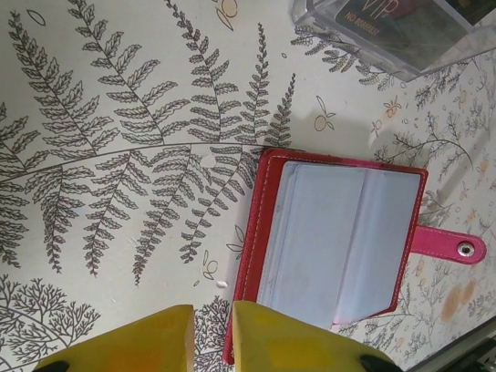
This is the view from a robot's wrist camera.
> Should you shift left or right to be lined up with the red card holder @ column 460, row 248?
right
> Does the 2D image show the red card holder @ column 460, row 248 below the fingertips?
no
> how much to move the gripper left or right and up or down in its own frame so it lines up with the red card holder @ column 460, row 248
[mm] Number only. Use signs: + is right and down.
[177, 74]
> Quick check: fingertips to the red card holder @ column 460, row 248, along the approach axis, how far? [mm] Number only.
138
